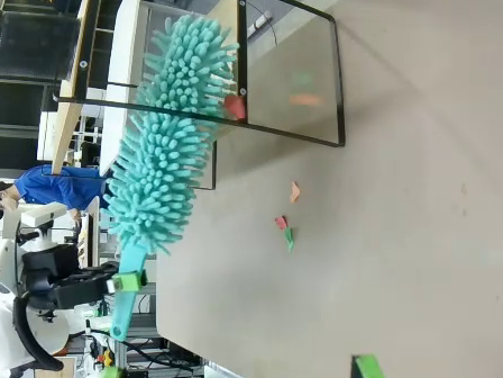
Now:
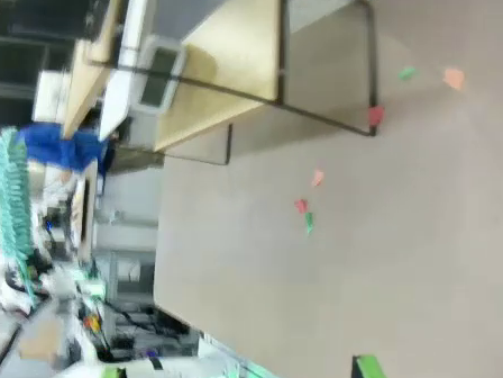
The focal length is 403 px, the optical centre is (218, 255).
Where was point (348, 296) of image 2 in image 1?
[332, 308]
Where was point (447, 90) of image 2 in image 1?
[409, 91]
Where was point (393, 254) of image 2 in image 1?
[371, 262]
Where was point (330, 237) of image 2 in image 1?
[312, 252]
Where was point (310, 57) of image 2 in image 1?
[281, 76]
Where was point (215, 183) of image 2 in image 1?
[204, 209]
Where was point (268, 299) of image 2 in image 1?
[260, 318]
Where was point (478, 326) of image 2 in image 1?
[459, 326]
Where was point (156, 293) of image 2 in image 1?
[159, 321]
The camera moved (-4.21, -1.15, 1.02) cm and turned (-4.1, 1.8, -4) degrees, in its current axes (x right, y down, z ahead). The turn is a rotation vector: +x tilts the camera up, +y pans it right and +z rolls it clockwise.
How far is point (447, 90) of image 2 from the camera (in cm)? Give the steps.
In image 1: (409, 91)
Lens distortion: too large to triangulate
Depth ≈ 37.5 cm
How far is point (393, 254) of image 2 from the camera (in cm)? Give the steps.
In image 1: (371, 262)
Lens distortion: too large to triangulate
Depth ≈ 45.1 cm
